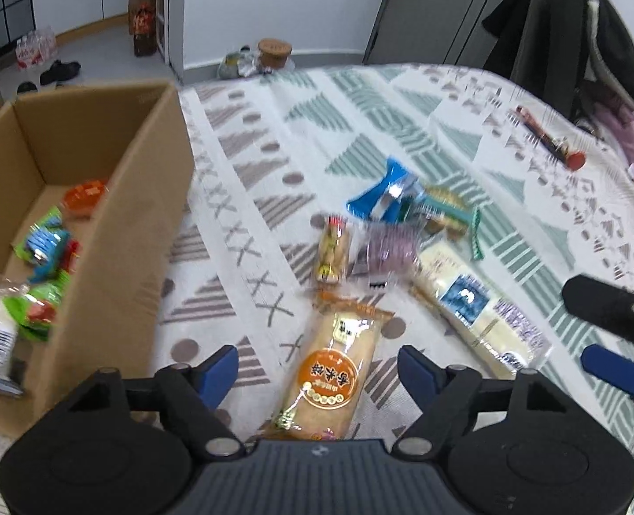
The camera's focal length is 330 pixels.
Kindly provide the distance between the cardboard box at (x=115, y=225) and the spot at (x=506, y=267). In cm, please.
I'd say 28.2 centimetres.
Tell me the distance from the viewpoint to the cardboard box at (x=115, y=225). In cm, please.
Looks like 11.9 centimetres.
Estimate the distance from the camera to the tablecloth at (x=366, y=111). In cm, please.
Its depth is about 34.2 centimetres.
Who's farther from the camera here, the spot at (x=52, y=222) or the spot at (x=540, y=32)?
The spot at (x=540, y=32) is deeper.
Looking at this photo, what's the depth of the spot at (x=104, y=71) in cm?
The camera is 110.0 centimetres from the spot at (x=104, y=71).
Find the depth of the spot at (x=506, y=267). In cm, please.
The camera is 25.0 centimetres from the spot at (x=506, y=267).
